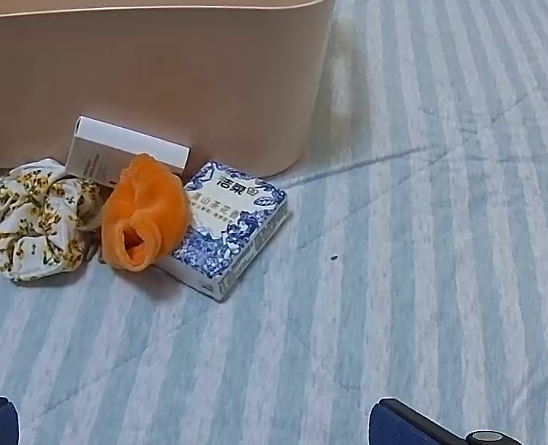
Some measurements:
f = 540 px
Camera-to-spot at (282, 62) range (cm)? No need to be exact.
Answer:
25 cm
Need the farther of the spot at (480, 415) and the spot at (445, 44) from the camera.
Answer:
the spot at (445, 44)
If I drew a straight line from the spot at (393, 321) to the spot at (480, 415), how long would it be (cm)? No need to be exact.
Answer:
6 cm
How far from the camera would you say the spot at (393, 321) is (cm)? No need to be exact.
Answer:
25 cm
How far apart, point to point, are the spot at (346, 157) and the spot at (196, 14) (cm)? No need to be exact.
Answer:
14 cm
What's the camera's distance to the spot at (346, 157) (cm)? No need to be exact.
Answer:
32 cm
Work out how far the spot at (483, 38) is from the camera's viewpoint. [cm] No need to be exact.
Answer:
43 cm
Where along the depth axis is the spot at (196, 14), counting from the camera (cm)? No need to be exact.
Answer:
22 cm
